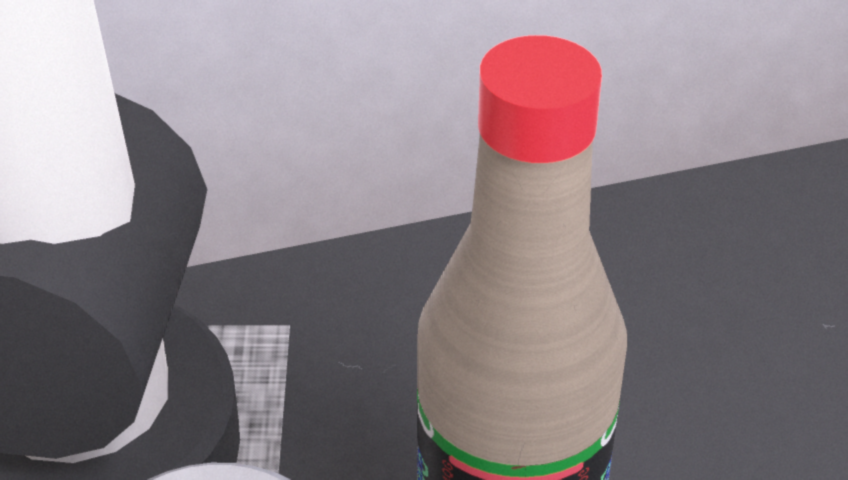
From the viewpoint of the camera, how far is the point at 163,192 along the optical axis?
0.517m

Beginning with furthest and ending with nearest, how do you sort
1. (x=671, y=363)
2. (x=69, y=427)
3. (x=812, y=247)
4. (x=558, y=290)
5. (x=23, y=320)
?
(x=812, y=247) → (x=671, y=363) → (x=69, y=427) → (x=23, y=320) → (x=558, y=290)

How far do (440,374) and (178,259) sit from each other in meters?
0.129

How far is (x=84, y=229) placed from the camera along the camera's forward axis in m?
0.478

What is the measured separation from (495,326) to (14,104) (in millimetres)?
149

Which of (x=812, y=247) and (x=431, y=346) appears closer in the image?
(x=431, y=346)

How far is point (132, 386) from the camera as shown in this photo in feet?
1.591

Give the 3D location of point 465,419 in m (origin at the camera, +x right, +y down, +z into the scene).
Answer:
(0.012, 0.050, 0.433)

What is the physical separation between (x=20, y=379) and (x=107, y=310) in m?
0.042

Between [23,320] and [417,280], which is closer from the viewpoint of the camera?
[23,320]

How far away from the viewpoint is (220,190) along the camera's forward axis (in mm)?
1059

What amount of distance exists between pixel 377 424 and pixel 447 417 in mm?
164

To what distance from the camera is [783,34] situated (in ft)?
3.655

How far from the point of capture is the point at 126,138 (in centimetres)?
51.5

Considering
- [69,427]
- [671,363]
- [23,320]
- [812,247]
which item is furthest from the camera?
[812,247]

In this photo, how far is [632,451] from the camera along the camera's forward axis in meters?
0.590

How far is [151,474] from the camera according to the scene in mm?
536

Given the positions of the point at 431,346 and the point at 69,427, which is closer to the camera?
the point at 431,346

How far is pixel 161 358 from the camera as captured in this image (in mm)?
549

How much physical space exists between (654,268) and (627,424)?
0.089 meters

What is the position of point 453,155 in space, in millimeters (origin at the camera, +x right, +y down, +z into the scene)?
(21, -60, 1100)

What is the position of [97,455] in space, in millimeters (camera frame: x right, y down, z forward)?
(-114, 75, 541)

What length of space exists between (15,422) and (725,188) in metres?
0.344
